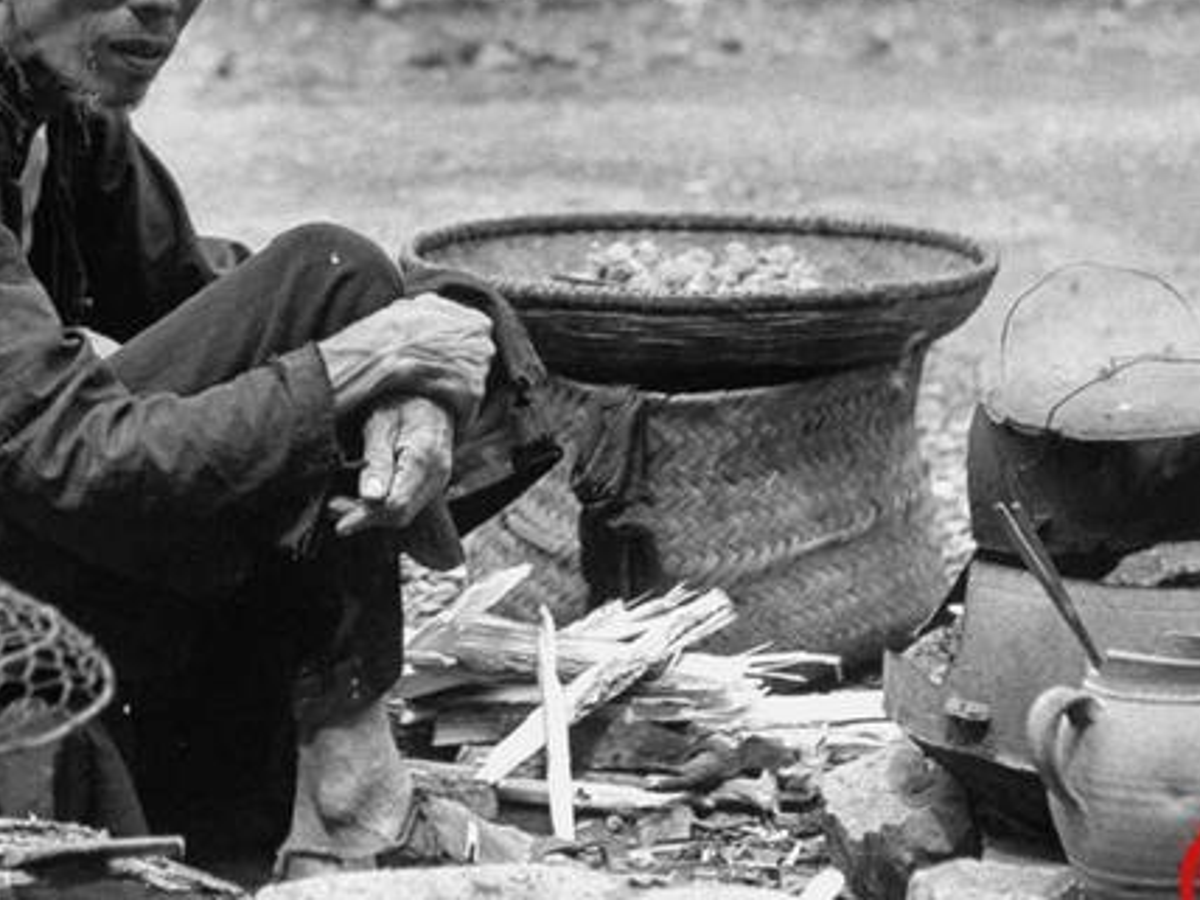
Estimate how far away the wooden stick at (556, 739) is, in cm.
400.8
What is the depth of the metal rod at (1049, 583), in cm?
336.1
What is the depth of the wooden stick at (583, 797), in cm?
404.3
